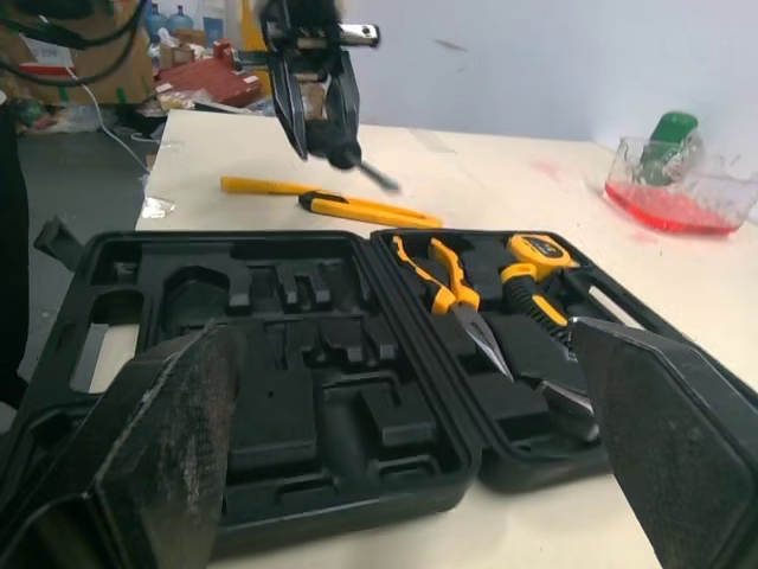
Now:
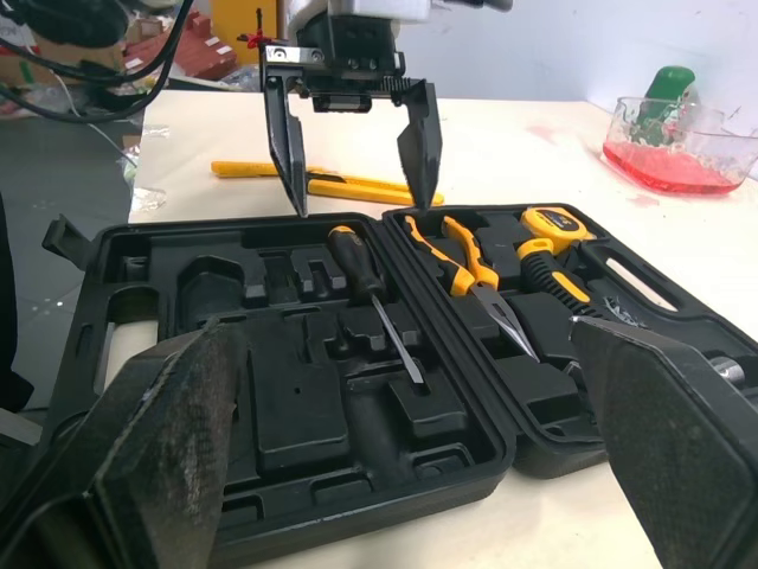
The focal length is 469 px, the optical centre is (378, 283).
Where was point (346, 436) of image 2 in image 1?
[314, 441]
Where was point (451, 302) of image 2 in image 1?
[431, 320]
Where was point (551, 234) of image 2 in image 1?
[535, 260]
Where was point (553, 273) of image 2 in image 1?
[534, 296]
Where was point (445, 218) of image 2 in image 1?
[432, 240]
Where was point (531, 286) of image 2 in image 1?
[511, 308]
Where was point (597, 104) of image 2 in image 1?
[603, 145]
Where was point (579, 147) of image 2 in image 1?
[582, 185]
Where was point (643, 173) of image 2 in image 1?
[643, 212]
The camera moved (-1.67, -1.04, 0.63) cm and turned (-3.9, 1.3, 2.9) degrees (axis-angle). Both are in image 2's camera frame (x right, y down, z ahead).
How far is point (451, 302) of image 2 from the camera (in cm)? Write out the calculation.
Same point in image 1: (431, 320)
Lens distortion: small
Without the rotation = (431, 320) rotated by (3.9, -1.3, -2.9) degrees = (421, 286)
Shift in x = 421 - 451 = -30 px
Pixels from centre = 421 - 378 = 43 px
Depth = (focal length * move right - pixels from centre * move ahead) / shift = (469 * (-1.67) - 43 * 0.63) / (-30) = (-783.23 - 27.09) / (-30) = -810.32 / (-30) = 27.0 cm
